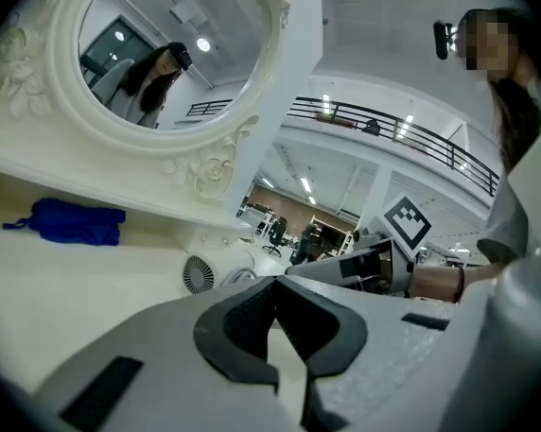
**Question:** Between the point at <205, 131> and the point at <267, 280>, which is at greater depth?
**Answer:** point at <205, 131>

**Question:** Measured from the camera, is the point at <321, 154> farther than the point at <340, 262>?
**Answer:** yes

**Question:** How far does the camera sit from the point at <221, 152> in centimeters? Just the number.
**Answer:** 36.9

